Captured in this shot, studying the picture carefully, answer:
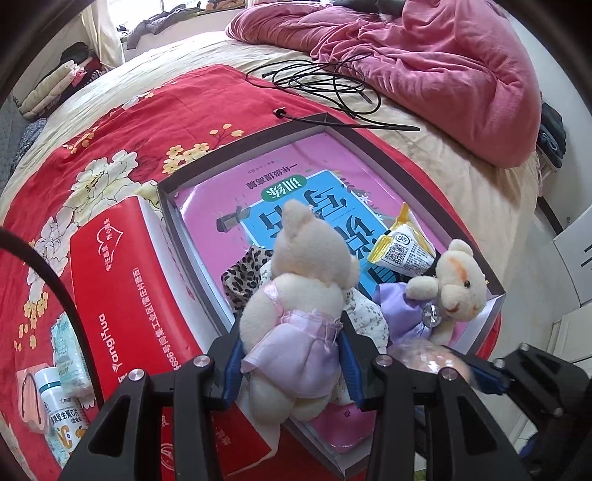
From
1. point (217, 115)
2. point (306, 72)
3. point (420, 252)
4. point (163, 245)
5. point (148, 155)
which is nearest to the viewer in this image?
point (163, 245)

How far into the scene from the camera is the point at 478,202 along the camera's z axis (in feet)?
0.812

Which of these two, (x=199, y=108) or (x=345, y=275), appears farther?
(x=199, y=108)

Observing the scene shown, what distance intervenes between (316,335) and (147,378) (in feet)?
0.230

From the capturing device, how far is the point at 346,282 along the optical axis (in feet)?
0.374

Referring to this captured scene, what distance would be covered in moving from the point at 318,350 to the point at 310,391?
0.058 ft

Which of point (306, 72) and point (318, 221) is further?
point (306, 72)

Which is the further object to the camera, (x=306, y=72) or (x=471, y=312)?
(x=306, y=72)

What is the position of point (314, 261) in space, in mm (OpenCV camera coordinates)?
(9, 1, 102)

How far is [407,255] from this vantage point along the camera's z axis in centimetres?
16.3

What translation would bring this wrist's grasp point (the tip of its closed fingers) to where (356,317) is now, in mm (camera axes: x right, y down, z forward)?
(42, 4, 12)

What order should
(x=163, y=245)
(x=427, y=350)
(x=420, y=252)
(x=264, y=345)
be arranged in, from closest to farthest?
(x=264, y=345) → (x=427, y=350) → (x=163, y=245) → (x=420, y=252)

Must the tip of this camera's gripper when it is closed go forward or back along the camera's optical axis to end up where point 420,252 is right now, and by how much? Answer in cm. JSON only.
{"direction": "forward", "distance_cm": 3.1}

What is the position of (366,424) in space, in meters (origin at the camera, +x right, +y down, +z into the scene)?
(0.056, 0.128, 0.135)

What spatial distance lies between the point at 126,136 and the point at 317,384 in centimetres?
45.7

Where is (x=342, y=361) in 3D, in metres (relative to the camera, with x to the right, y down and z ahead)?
(0.021, 0.045, 0.090)

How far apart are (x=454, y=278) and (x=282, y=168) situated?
7.78 inches

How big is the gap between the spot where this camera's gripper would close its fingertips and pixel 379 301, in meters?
0.068

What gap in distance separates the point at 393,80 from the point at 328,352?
1.540 feet

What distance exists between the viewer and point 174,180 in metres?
0.199

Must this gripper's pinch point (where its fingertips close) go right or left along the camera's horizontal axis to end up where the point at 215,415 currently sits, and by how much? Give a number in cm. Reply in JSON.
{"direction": "left", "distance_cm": 3.4}

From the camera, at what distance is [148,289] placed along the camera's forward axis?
0.098 m

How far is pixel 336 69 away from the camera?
40.0cm

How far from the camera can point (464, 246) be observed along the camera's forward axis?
12.9 cm

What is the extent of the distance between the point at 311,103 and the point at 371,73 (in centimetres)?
18.8

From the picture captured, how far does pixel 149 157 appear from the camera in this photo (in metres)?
0.254

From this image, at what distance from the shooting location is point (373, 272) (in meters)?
0.189
